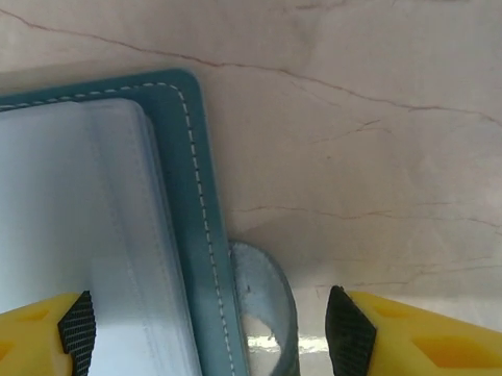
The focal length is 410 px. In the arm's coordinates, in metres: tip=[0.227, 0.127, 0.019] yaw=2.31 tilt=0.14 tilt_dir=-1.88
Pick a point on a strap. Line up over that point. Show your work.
Strap: pixel (262, 285)
Spot straight below the gripper: (212, 291)
Gap right in the image ~ 0.012 m
Gap up in the image ~ 0.003 m
Image right, in the arm's axes = (cos(yaw), sin(yaw)) = (cos(2.31), sin(2.31)) = (-0.674, 0.739)
Image up, in the arm's axes = (-sin(yaw), cos(yaw)) = (-0.739, -0.674)
Move = gap right * image right + gap up * image up = 0.012 * (-0.674, 0.739) + 0.003 * (-0.739, -0.674) = (-0.010, 0.007) m
Goal = tip + move = (0.227, 0.127) + (-0.010, 0.007) = (0.217, 0.134) m
Distance to move = sqrt((-0.010)**2 + 0.007**2) = 0.012 m
Already lined up (within 0.02 m)? 0.012 < 0.02, so yes
